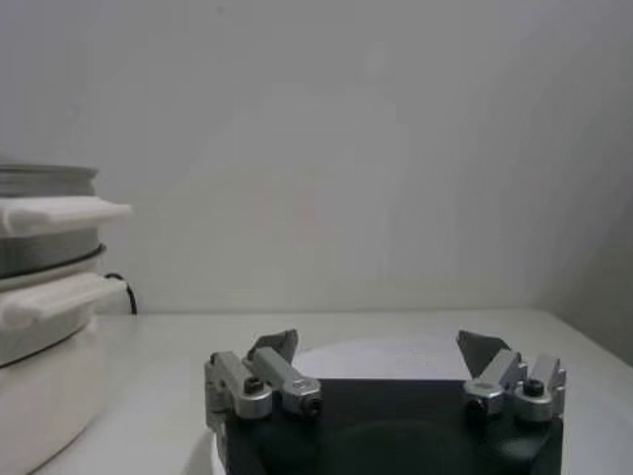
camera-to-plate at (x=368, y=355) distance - 17.4 inches
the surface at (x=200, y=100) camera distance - 25.9 inches
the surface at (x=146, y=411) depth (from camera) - 15.9 inches
